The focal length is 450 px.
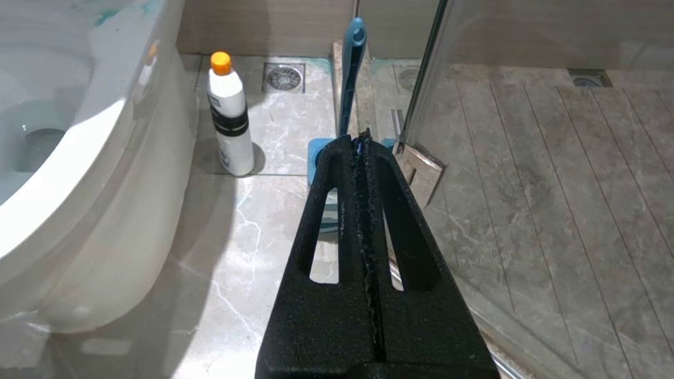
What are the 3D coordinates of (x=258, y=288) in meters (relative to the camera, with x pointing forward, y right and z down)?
(0.762, -0.135, 0.168)

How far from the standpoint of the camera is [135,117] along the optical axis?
476 mm

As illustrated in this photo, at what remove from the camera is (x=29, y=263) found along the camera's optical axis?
14.78 inches

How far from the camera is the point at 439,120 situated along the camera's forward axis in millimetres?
488

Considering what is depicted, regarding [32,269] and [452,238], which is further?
[452,238]

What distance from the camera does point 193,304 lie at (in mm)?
737

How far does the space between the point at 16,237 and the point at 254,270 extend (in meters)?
0.454

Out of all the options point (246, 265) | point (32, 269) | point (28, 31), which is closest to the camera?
point (32, 269)

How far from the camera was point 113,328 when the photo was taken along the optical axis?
702mm

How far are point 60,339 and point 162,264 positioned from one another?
0.190m

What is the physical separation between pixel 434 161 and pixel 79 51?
0.484 meters

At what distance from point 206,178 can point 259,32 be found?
0.386m

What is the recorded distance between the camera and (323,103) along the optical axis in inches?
39.09

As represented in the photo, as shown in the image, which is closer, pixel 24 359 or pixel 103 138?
pixel 103 138

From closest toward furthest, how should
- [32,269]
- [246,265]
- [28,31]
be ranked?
[32,269], [28,31], [246,265]

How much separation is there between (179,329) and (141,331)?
0.062m

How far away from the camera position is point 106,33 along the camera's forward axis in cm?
50.5

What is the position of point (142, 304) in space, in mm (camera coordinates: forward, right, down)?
(729, -324, 191)

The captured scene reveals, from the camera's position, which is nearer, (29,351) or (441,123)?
(441,123)

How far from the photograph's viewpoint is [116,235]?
58.6 cm

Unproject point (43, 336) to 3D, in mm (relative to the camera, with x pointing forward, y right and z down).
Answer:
(690, -471, 236)

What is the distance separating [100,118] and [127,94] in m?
0.040

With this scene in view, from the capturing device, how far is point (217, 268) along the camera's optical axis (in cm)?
77.7
